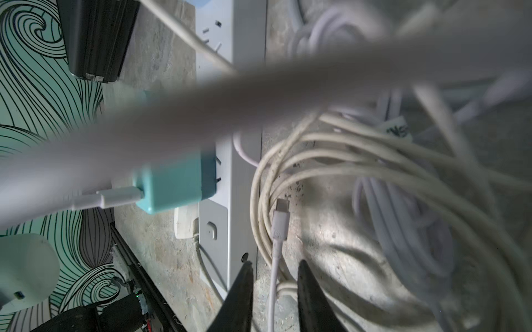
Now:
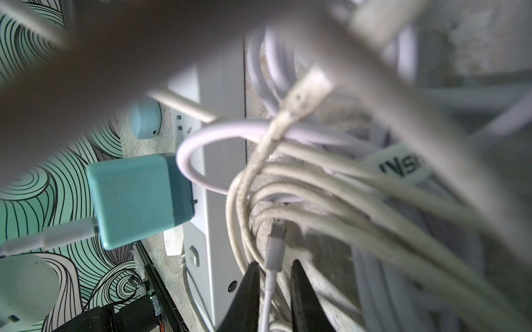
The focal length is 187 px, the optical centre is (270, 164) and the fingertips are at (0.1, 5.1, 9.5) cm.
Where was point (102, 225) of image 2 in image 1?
[149, 190]
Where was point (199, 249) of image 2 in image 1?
[218, 223]
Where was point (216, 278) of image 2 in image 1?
[234, 247]
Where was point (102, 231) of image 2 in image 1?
[148, 196]
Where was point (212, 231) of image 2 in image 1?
[235, 203]
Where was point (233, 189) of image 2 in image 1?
[266, 158]
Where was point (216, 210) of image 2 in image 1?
[240, 183]
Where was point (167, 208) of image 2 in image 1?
[197, 183]
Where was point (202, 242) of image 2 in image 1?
[222, 215]
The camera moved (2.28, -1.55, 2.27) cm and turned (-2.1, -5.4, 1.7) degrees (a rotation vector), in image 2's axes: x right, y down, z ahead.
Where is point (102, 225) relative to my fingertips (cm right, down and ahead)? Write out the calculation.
In image 1: (149, 190)
Lens distortion: small
Corrected for the turn = (149, 190) rotated by (2.1, 5.4, -1.7) degrees = (174, 185)
Shift in x = 174 − 102 = 72 px
Pixels from centre = 174 − 270 = -96 px
Depth = (focal length × move right − pixels from centre × move ahead) ÷ shift = (187 × 2.28 − (-96) × 2.27) ÷ 72 = (426.36 − (-217.92)) ÷ 72 = 644.28 ÷ 72 = 8.9 cm
Right of the camera ≈ -8.1 cm
Down from the camera ≈ 2.7 cm
From the fingertips = (right, down, depth) − fingertips = (-8.1, 2.7, 8.9) − (0.1, 5.1, 9.5) = (-8.2, -2.4, -0.6) cm
Between the fingers? no
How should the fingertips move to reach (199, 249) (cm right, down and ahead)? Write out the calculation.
In image 1: (218, 223)
Lens distortion: small
Corrected for the turn = (218, 223) rotated by (2.1, 5.4, -1.7) degrees = (239, 216)
Shift in x = 239 − 199 = 40 px
Pixels from centre = 239 − 270 = -31 px
Depth = (focal length × move right − pixels from centre × move ahead) ÷ shift = (187 × 2.28 − (-31) × 2.27) ÷ 40 = (426.36 − (-70.37)) ÷ 40 = 496.73 ÷ 40 = 12.4 cm
Right of the camera ≈ -4.7 cm
Down from the camera ≈ 5.3 cm
From the fingertips = (right, down, depth) − fingertips = (-4.7, 5.3, 12.4) − (0.1, 5.1, 9.5) = (-4.8, 0.2, 2.9) cm
Between the fingers? no
